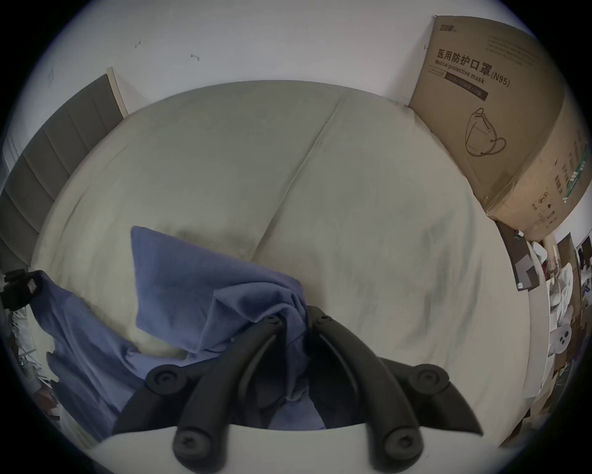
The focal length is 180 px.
- farther target (pixel <378, 353>, pixel <401, 281>): pixel <401, 281>
- distance camera to pixel <230, 157> (centimetres): 21
- pixel <370, 294> camera range (centimetres): 13
- pixel <401, 281> distance from pixel <162, 248> (centimetres): 21
- dist pixel <370, 294> to pixel <230, 157> (centimetres): 23
- measured depth of pixel <386, 158> (centimetres): 24
- pixel <162, 248> depth (centimetres): 11
